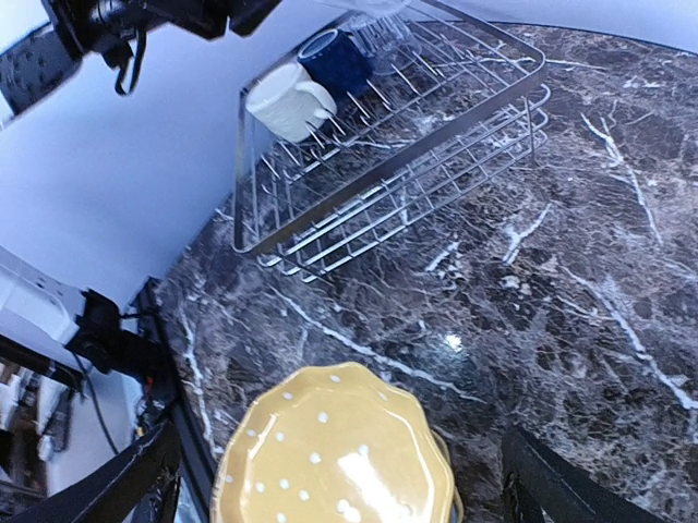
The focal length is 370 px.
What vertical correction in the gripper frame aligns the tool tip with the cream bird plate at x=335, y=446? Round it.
Shift 12 cm down.
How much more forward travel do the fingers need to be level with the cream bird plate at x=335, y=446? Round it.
About 9 cm, forward only.
